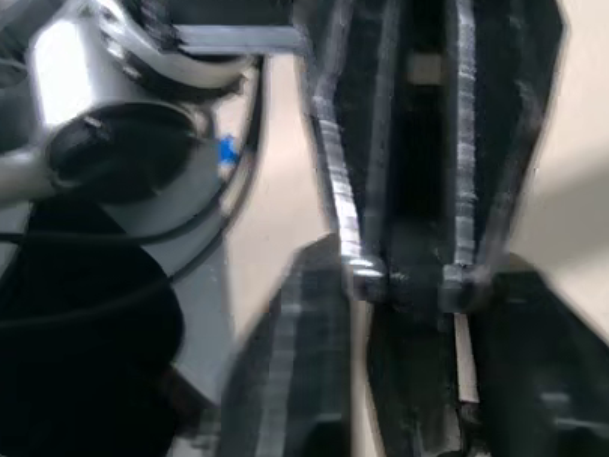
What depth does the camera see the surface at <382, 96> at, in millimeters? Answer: 75 mm
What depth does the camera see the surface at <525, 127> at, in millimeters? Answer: 73 mm
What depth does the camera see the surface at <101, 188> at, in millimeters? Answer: 270 mm
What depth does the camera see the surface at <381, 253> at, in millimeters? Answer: 72 mm
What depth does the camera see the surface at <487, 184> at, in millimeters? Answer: 71 mm
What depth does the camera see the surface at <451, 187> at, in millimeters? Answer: 72 mm
